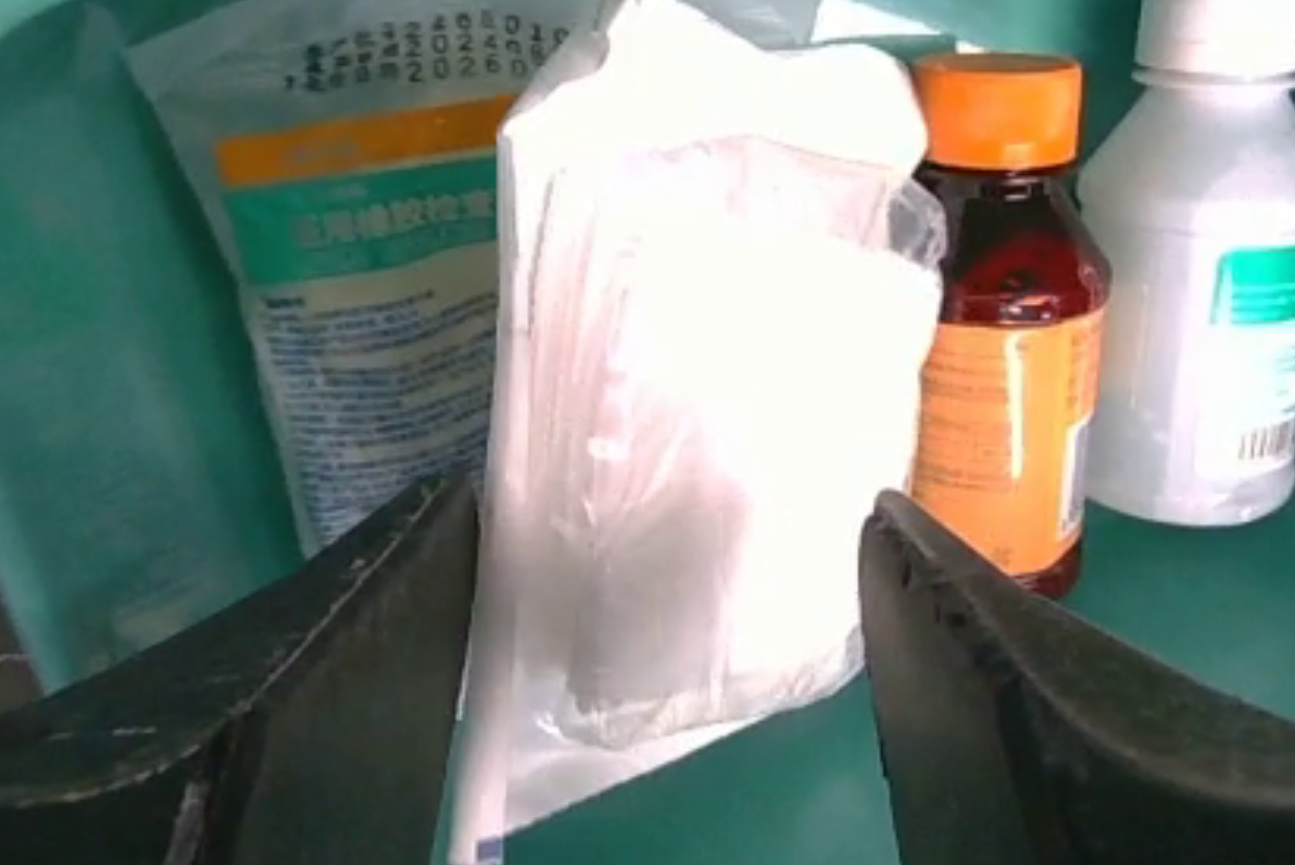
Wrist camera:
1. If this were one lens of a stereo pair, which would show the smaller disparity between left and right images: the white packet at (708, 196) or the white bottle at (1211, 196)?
the white bottle
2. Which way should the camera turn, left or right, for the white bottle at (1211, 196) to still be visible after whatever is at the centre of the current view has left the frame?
right
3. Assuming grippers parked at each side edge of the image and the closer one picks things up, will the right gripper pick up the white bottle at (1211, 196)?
yes
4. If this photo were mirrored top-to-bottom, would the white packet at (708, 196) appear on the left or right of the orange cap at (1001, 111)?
left
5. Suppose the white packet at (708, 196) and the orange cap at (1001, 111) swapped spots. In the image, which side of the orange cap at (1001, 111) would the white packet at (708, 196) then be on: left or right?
right
